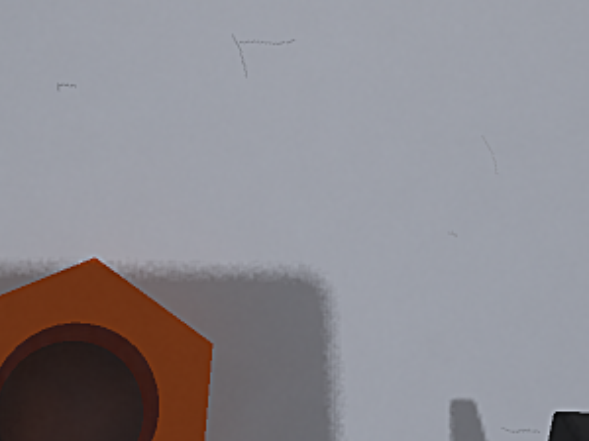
1. What's the depth to the point at (425, 306)? Tell me briefly.
5.2 inches from the camera.
2. Quick one: the nut @ (158, 375) or the point at (383, 440), which is farther out from the camera? Answer in a sentence.
The point at (383, 440) is the farther one.
3. Does the point at (366, 408) lie beyond 3 inches of the camera?
Yes
